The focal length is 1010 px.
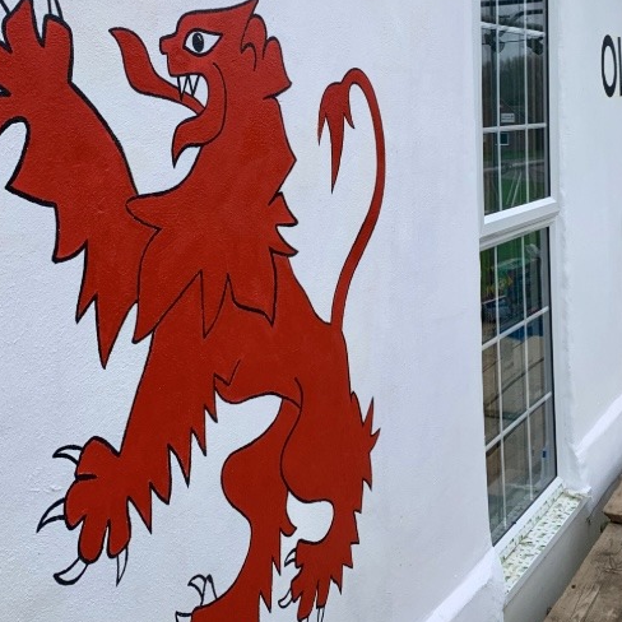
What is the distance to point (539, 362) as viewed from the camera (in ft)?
14.3

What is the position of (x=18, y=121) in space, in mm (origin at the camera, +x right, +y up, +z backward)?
(-467, 302, -1628)

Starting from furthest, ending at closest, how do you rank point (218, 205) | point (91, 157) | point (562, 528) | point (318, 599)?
point (562, 528), point (318, 599), point (218, 205), point (91, 157)

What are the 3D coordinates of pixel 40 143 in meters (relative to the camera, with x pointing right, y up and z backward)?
(-0.44, 0.28, -1.67)

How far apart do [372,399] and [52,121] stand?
1364 millimetres

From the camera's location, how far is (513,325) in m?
4.04

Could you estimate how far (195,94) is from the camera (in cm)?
202

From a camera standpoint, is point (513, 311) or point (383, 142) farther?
point (513, 311)

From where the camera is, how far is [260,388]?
7.49ft

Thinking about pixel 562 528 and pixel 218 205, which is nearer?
pixel 218 205

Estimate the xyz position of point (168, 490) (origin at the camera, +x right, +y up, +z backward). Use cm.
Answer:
(-28, -35, -199)

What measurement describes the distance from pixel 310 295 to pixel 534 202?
198 centimetres

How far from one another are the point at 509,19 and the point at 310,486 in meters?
2.22

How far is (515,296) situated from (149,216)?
2432mm

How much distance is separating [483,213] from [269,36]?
1560 millimetres

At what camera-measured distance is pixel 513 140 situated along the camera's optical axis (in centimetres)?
398

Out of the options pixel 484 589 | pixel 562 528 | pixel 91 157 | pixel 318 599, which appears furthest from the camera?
pixel 562 528

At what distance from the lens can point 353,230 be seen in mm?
2645

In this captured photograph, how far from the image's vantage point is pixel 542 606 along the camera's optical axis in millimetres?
4090

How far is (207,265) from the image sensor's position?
206cm

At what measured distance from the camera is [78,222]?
1.75 meters

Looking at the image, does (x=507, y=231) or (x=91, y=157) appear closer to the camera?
(x=91, y=157)

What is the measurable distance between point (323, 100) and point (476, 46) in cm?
120
